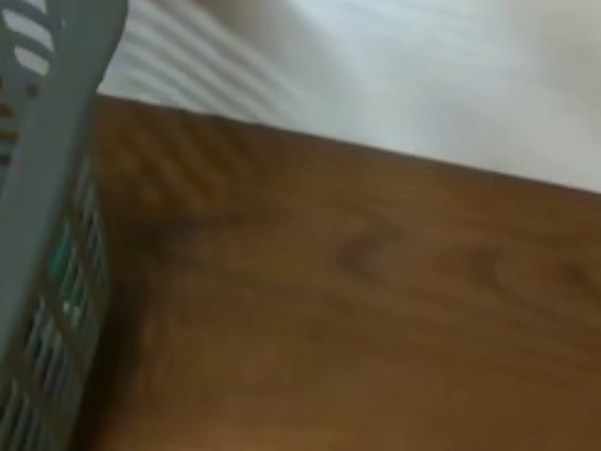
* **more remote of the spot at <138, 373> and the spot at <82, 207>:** the spot at <138, 373>
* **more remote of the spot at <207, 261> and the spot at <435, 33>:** the spot at <207, 261>
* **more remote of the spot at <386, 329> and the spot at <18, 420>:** the spot at <386, 329>
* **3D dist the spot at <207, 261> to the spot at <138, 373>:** 87 millimetres
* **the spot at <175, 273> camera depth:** 566 millimetres
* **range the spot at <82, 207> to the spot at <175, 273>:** 169 millimetres
